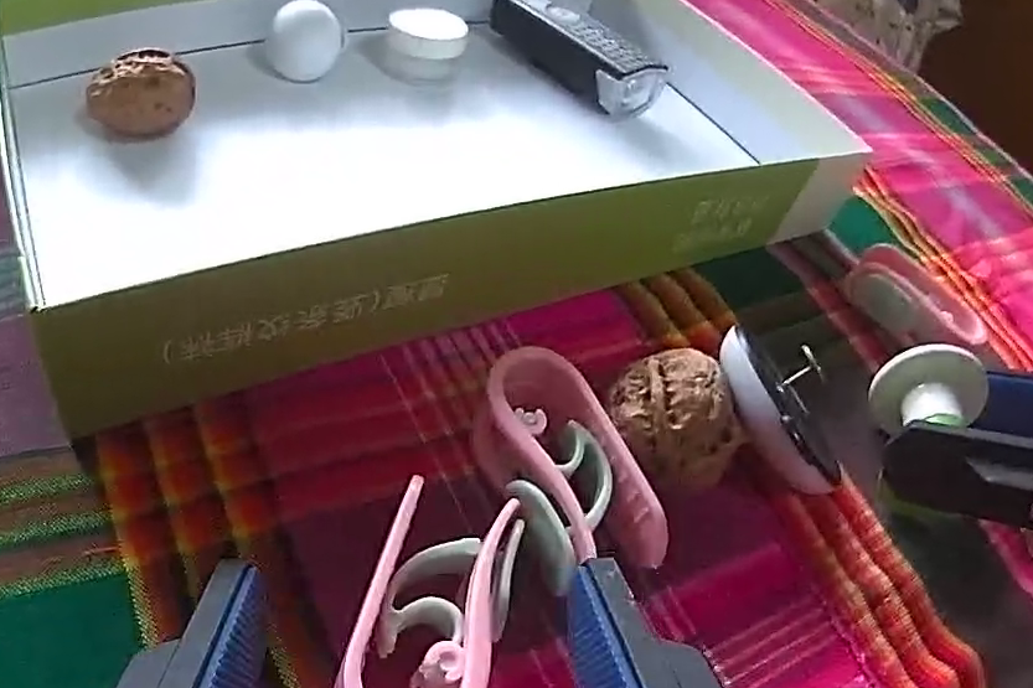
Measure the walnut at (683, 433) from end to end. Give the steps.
Physical span ≈ 2.8 cm
Edges: (649, 356), (708, 489)
Span in pixels = √((708 - 649)² + (489 - 356)²) = 145 px
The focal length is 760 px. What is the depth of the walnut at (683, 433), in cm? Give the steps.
Distance = focal length · physical span / span in pixels = 760 · 2.8 / 145 = 14.7 cm
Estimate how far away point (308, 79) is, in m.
0.23
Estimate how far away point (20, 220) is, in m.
0.12
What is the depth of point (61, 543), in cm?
12.5
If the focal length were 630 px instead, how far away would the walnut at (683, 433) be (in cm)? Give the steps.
Distance = focal length · physical span / span in pixels = 630 · 2.8 / 145 = 12.2 cm
